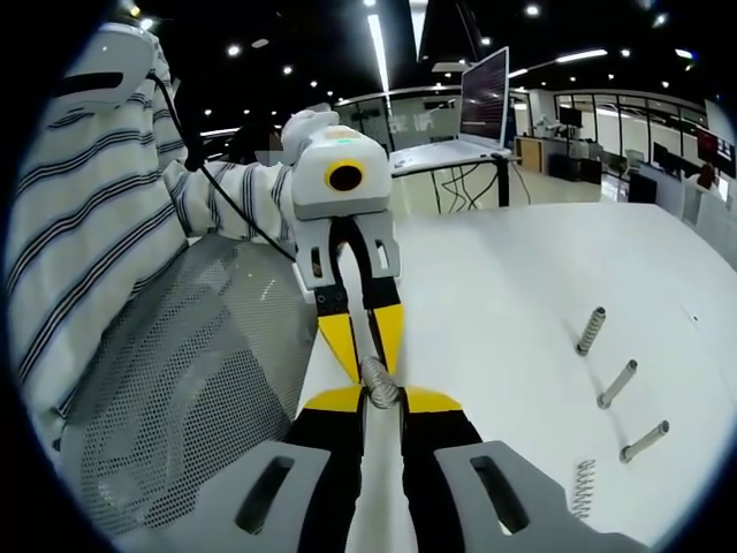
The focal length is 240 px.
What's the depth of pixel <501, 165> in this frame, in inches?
Approximately 22.6 in.
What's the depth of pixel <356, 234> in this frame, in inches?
Approximately 7.6 in.
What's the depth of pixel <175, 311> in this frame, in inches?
Approximately 7.1 in.
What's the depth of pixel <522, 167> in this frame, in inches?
Approximately 162.7 in.
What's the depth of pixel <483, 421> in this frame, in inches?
Approximately 6.5 in.
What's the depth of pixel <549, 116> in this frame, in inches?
Approximately 139.0 in.
